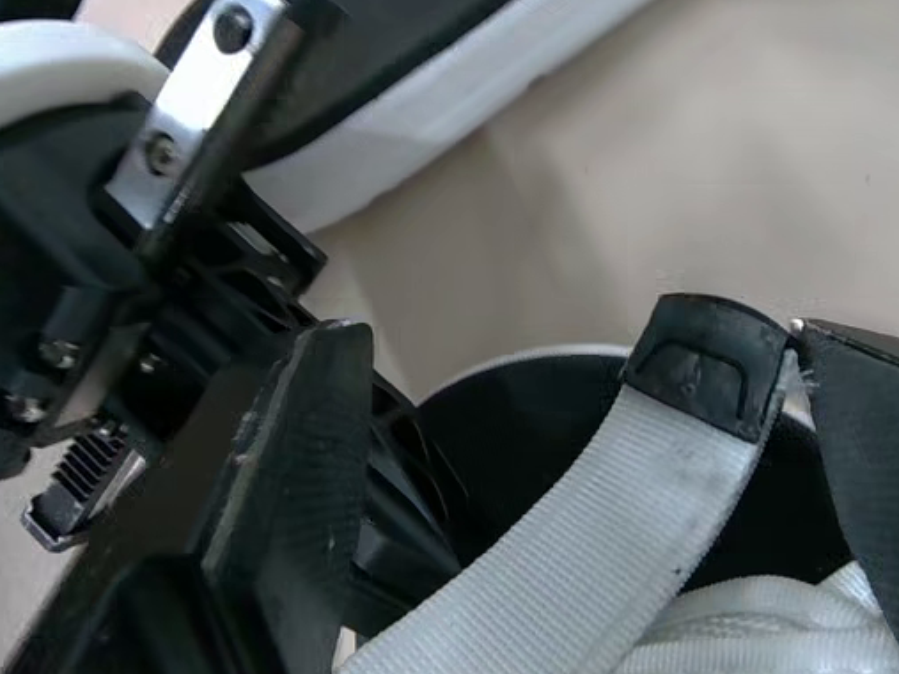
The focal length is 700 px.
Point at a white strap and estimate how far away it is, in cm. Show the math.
Position in the image: (547, 611)
Edge pixels: (509, 531), (627, 650)
Apparent size = √((627 - 509)² + (650 - 531)²) = 168 px
Actual size ≈ 2.1 cm
Distance from the camera = focal length × actual size / apparent size = 700 × 2.1 / 168 = 8.8 cm
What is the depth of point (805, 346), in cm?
10.0
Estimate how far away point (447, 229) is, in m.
0.158
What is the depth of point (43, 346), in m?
0.091
